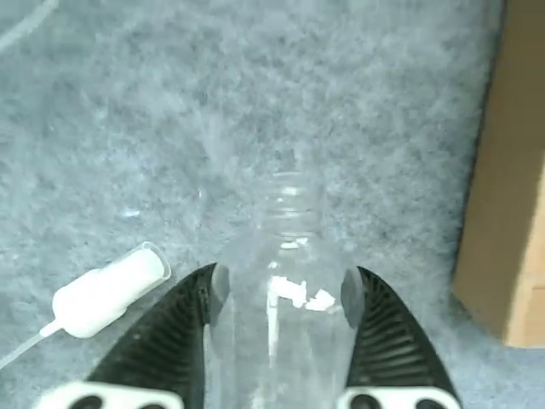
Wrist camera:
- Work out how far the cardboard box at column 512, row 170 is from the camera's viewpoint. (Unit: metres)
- approximately 0.128m
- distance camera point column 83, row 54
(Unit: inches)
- approximately 5.4in
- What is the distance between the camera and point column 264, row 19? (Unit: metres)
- approximately 0.136m
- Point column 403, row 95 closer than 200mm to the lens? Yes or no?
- yes
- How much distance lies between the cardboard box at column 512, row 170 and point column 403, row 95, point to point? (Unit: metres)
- approximately 0.046m
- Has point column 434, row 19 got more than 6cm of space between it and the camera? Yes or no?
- yes
